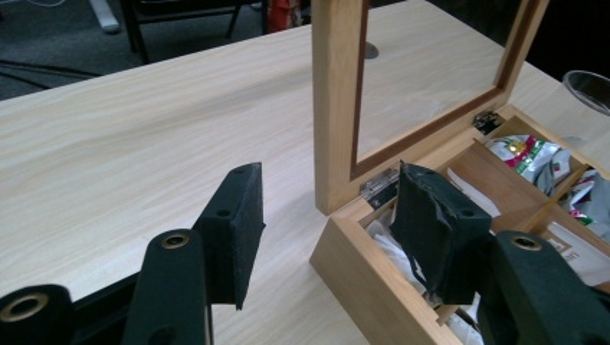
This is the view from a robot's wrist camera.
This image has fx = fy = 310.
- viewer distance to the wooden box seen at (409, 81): 198 millimetres.
